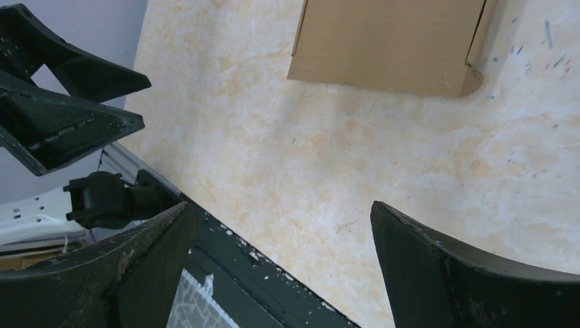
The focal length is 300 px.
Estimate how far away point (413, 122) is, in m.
0.308
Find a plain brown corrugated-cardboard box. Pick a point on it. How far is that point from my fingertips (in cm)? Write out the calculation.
Where the fingertips would meet: at (282, 206), depth ≈ 14.9 cm
Plain brown corrugated-cardboard box: at (385, 44), depth ≈ 29.5 cm
Forward = object depth − fingertip depth = 29.5 − 14.9 = 14.6 cm
Right of the fingertips ≈ 9.9 cm
Down from the fingertips ≈ -14.2 cm
Total distance = √(forward² + right² + down²) = √(14.6² + 9.9² + (-14.2)²) = 22.6 cm
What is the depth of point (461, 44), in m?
0.255
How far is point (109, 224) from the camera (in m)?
0.467
